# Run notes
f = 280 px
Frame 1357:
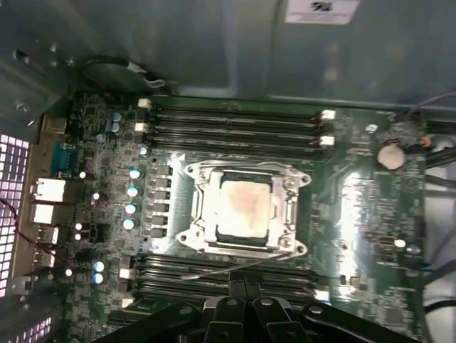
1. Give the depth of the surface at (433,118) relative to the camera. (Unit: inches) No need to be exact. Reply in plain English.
10 in.
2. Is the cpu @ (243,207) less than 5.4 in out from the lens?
no
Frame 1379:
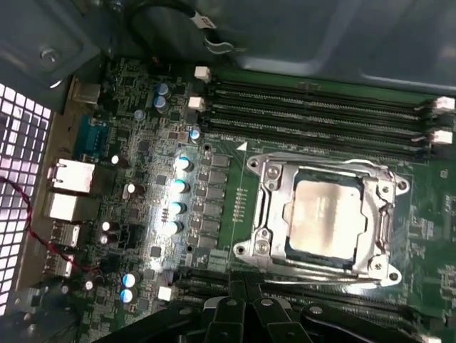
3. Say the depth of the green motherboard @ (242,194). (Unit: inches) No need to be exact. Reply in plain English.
Roughly 7 in from the viewpoint.
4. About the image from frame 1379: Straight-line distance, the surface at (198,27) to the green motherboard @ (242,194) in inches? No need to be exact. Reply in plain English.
That's roughly 4 in.
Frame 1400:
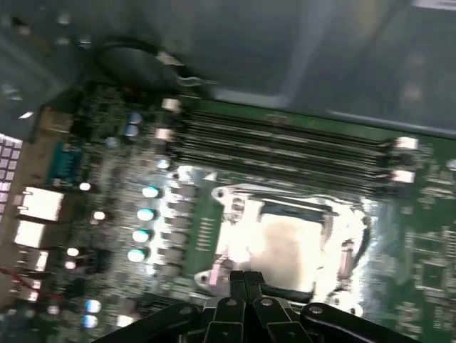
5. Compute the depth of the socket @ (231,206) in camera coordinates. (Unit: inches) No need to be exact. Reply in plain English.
Estimated at 7 in.
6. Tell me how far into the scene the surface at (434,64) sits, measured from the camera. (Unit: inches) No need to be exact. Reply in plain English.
Approximately 5 in.
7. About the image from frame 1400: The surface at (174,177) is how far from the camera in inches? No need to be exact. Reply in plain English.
About 8 in from the camera.
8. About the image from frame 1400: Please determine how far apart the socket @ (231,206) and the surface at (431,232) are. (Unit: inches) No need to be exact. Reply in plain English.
I get 5 in.
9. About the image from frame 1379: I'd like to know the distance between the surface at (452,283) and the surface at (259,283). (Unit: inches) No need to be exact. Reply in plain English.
I'd say 5 in.
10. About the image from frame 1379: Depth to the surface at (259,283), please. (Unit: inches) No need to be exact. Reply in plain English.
5 in.
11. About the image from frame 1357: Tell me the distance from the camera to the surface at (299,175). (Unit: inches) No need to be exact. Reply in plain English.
About 9 in.
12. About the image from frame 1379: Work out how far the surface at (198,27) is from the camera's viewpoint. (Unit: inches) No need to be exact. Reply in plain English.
The surface at (198,27) sits about 6 in away.
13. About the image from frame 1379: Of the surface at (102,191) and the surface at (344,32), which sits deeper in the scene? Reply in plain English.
That's the surface at (102,191).
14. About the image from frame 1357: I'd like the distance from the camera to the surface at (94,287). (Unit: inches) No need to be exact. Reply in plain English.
Its depth is about 9 in.
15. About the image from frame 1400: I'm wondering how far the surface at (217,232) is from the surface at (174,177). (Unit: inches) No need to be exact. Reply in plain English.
About 2 in.
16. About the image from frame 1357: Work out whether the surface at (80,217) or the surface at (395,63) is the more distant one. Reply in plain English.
The surface at (80,217) sits farther back.
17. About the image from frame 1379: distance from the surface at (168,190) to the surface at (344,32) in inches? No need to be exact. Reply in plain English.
approx 5 in
